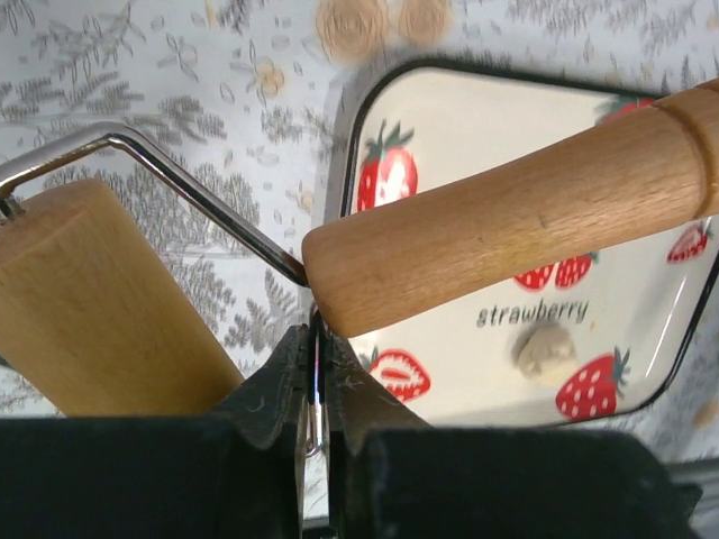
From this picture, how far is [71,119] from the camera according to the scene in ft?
0.684

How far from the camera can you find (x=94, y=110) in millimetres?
211

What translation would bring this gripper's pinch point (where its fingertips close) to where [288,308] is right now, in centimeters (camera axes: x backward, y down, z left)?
(-14.1, 0.3, 3.0)

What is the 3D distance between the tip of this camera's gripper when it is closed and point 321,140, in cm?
14.4

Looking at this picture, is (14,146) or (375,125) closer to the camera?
(14,146)

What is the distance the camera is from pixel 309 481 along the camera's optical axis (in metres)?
0.349

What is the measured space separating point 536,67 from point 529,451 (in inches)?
12.37

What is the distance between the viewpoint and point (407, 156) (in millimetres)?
283

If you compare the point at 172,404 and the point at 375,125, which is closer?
the point at 172,404

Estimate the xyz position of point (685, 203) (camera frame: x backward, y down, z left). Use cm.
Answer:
(-10.4, -1.4, -6.7)

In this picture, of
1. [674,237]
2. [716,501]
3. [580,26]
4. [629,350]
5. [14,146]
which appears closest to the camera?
[14,146]

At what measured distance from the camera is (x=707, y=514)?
65.1cm

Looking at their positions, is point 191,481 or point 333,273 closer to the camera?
point 191,481

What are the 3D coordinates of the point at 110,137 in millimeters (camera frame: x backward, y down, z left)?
(-97, -28, 52)

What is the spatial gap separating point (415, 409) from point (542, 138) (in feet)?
0.678

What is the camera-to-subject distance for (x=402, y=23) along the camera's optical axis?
257 millimetres

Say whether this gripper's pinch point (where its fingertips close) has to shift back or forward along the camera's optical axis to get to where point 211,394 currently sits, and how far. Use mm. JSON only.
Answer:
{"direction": "back", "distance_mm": 29}

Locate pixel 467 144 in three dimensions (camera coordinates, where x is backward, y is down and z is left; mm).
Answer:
(-296, -75, -64)

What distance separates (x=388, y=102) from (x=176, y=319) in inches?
7.76

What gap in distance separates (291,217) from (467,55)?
0.136 metres

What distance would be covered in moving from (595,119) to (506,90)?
0.258 ft

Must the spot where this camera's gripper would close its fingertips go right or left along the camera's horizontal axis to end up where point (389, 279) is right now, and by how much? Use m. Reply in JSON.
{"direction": "right", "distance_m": 0.020}

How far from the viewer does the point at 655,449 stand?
1.764 ft

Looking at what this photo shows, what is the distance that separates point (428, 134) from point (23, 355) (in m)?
0.238

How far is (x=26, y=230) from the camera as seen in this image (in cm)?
9.0

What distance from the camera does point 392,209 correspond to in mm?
112

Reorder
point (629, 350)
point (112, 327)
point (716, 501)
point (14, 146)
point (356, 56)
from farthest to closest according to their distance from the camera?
1. point (716, 501)
2. point (629, 350)
3. point (356, 56)
4. point (14, 146)
5. point (112, 327)
